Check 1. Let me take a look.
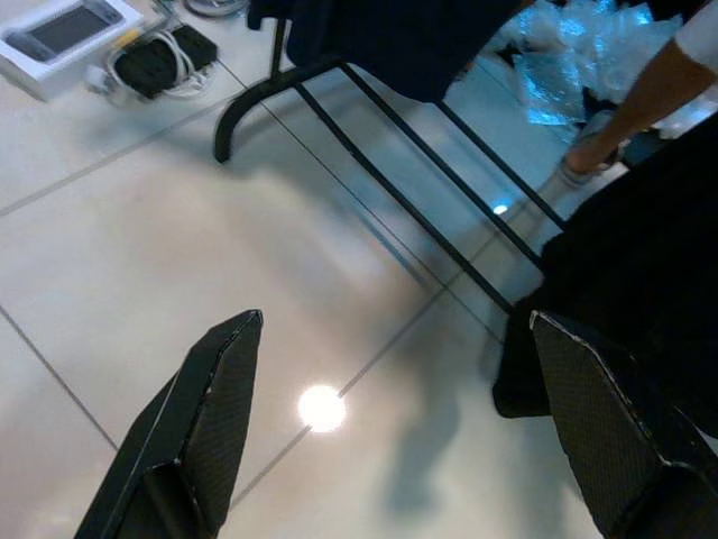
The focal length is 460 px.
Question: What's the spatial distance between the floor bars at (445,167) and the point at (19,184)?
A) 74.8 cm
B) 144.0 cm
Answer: A

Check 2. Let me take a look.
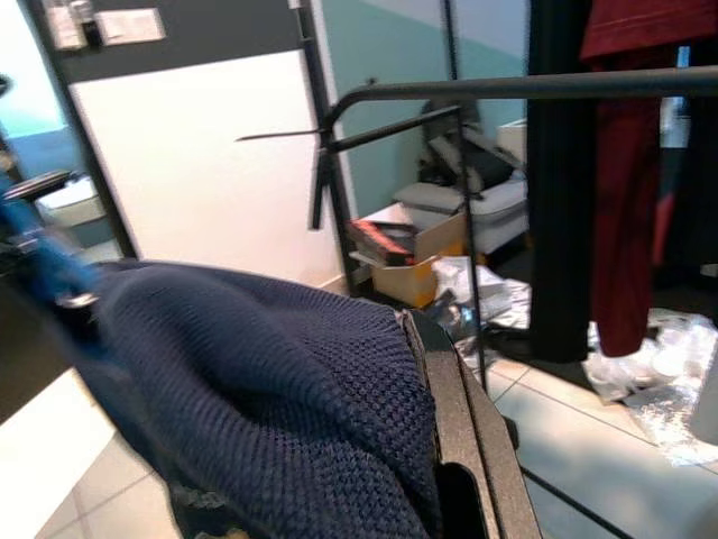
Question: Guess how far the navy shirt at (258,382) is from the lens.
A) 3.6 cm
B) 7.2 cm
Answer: B

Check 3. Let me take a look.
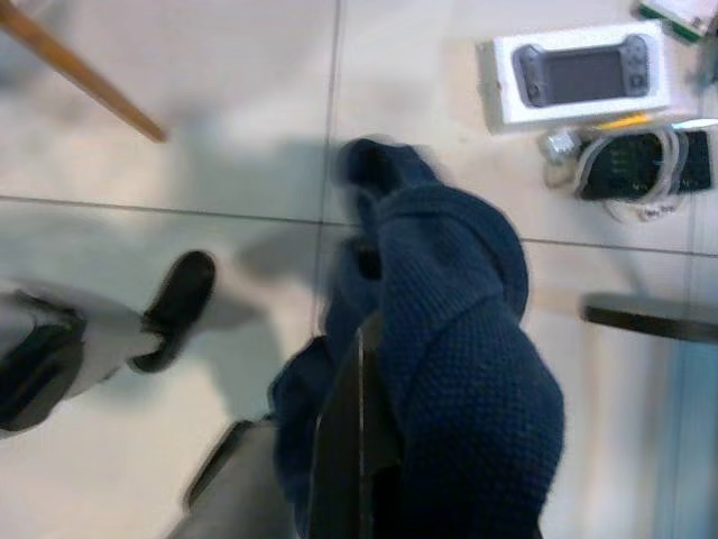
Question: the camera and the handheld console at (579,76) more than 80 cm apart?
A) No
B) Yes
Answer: A

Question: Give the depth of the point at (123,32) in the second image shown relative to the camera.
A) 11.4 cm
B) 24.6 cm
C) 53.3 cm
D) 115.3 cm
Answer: D

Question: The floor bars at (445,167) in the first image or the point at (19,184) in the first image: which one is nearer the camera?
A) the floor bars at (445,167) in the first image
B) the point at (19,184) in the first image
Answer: B

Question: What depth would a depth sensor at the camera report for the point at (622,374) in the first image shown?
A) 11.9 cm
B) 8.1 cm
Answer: B

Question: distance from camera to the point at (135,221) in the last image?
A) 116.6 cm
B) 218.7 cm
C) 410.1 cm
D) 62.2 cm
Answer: D

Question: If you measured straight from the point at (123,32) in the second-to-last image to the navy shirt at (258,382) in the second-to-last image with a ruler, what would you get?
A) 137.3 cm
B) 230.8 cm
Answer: A

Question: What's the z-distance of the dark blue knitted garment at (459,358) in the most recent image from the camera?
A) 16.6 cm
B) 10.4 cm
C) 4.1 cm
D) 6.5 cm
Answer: D

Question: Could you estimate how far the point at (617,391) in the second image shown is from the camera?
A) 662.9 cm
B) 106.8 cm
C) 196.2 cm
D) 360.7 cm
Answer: B

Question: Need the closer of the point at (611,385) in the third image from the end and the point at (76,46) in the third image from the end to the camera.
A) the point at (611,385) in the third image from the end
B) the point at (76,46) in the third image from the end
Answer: A

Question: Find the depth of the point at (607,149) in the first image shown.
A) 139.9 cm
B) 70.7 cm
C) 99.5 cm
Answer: C

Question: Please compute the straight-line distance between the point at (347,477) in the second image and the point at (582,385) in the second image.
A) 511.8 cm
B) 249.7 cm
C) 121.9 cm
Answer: C

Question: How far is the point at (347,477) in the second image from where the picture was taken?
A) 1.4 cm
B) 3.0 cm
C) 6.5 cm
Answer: C

